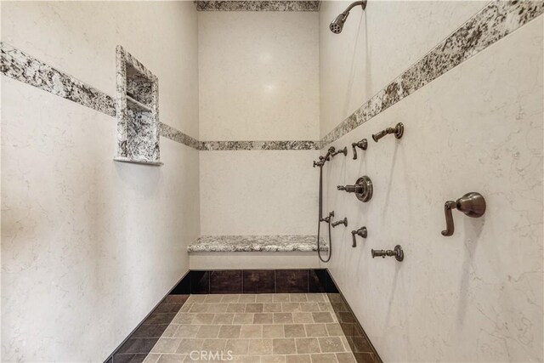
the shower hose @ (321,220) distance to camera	202 cm
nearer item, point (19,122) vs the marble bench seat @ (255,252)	Point (19,122)
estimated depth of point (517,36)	73 cm
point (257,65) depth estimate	245 cm
